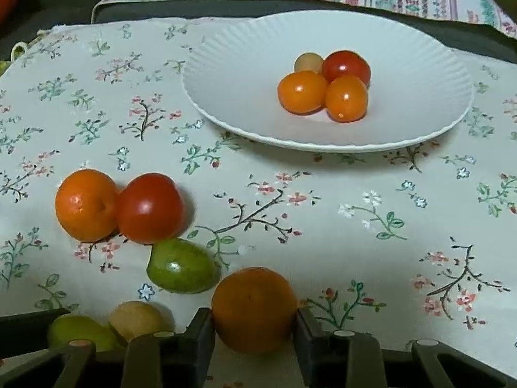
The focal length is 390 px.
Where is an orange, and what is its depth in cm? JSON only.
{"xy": [254, 309], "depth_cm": 13.3}
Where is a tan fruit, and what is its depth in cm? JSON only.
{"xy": [140, 319], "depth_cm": 16.6}
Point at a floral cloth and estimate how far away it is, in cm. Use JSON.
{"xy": [411, 239], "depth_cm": 20.3}
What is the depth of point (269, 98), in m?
0.284
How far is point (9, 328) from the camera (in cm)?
13.4
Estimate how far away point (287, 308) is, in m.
0.137
